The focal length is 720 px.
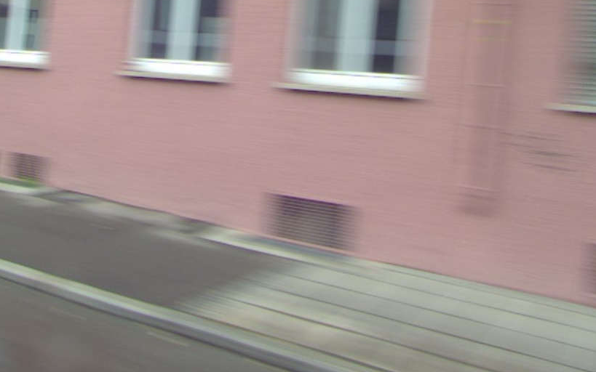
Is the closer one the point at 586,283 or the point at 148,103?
the point at 586,283

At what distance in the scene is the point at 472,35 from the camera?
7059mm

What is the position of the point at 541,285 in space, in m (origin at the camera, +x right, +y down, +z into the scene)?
(2.15, 0.84, 6.90)

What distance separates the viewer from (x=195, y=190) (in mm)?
8310

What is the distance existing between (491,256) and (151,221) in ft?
11.6

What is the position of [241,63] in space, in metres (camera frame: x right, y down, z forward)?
(-0.64, -1.33, 8.02)

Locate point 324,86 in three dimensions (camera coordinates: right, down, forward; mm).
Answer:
(275, -1030, 7791)

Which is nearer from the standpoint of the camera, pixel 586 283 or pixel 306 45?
pixel 586 283

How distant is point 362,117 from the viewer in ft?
24.6

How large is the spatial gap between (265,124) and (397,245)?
1877mm

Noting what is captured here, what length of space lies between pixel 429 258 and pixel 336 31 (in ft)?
8.01

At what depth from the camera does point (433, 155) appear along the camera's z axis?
7.24 m

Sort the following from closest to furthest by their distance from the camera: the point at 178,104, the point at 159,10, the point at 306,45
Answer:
the point at 306,45
the point at 178,104
the point at 159,10

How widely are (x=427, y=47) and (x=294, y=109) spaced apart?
1.52 metres

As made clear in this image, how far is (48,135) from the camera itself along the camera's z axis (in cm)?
916

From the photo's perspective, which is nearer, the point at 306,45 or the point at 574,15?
the point at 574,15

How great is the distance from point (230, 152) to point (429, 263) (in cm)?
244

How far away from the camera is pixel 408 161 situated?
7.32m

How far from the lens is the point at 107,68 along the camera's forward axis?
8.75 metres

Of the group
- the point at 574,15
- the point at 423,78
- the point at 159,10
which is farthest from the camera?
the point at 159,10

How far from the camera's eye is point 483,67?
276 inches

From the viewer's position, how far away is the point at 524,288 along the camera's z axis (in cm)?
696

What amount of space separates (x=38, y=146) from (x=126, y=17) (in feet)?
6.98
